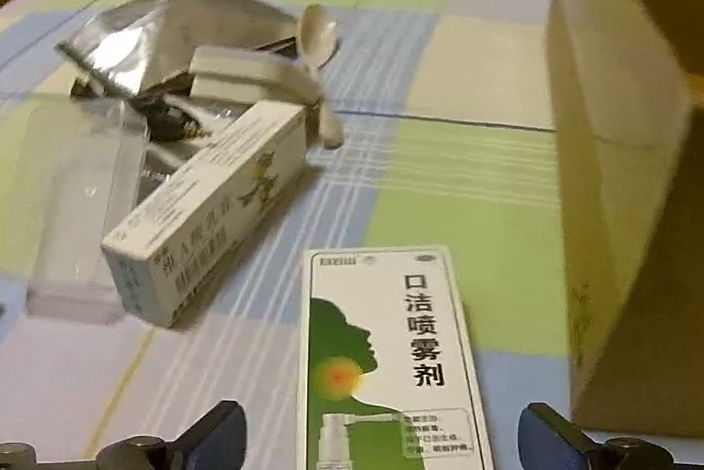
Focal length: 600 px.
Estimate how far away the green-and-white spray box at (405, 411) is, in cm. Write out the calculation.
Physical span ~ 5.5 cm
Edges: (296, 416), (483, 409)
Span in pixels = sqrt((483 - 296)**2 + (416 - 409)**2) = 187 px
Depth = focal length * physical span / span in pixels = 600 * 5.5 / 187 = 17.6 cm
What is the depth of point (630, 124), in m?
0.164
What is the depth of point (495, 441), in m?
0.201
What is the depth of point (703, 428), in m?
0.191
